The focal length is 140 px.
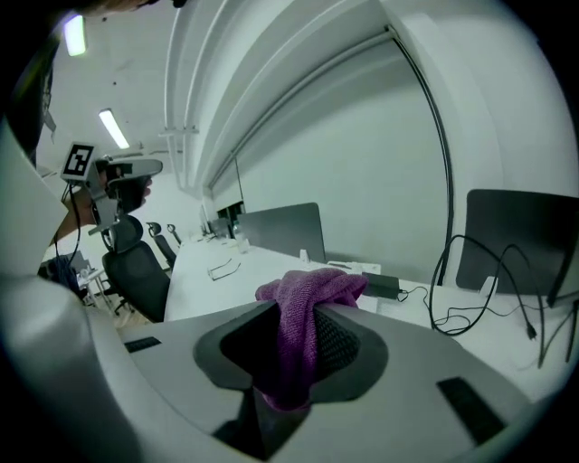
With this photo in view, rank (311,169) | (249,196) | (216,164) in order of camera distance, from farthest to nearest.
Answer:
(216,164) → (249,196) → (311,169)

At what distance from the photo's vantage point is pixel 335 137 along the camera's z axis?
0.604 m

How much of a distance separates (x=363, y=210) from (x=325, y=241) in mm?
314

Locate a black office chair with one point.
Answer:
[136,267]

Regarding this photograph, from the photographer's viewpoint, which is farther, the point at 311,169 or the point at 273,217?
the point at 311,169

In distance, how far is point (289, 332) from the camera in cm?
8.4

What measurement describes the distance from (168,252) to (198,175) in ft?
5.739

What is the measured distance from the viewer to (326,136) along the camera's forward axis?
2.086ft

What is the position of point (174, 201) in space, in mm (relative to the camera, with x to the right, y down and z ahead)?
(-2903, -747, 2658)

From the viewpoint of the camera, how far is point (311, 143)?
0.713 metres

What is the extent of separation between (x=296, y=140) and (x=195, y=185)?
316.8 centimetres

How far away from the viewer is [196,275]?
0.634m

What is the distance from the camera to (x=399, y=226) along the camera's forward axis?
513mm

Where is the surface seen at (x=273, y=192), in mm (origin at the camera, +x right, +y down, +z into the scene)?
(-167, -326, 1089)

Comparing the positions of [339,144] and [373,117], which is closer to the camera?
[373,117]

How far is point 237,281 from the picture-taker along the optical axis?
52.6cm

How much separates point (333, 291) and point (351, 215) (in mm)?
645

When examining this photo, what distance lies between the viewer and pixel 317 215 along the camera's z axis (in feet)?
1.635
